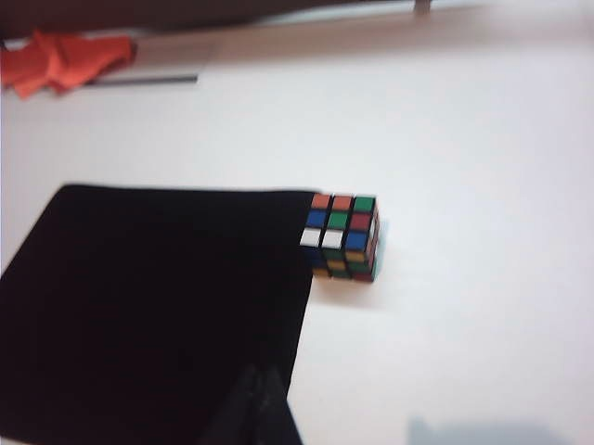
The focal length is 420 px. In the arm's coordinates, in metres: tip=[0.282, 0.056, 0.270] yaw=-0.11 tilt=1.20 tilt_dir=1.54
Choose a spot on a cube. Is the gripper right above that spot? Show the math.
Cube: pixel (341, 236)
Going straight down, the gripper lands: below the picture
Gap right in the picture ≈ -0.003 m
Gap up in the picture ≈ 0.168 m
Picture right, in the arm's axes = (cos(yaw), sin(yaw)) = (cos(-0.11), sin(-0.11)) = (0.994, -0.110)
Picture up, in the arm's axes = (-sin(yaw), cos(yaw)) = (0.110, 0.994)
Move = gap right × picture right + gap up × picture up = -0.003 × (0.994, -0.110) + 0.168 × (0.110, 0.994) = (0.015, 0.167) m
Goal = tip + move = (0.282, 0.056) + (0.015, 0.167) = (0.297, 0.223) m
Length of the move = √(0.015² + 0.167²) = 0.168 m
Lined up (within 0.02 m)? 0.168 ≥ 0.02, so no
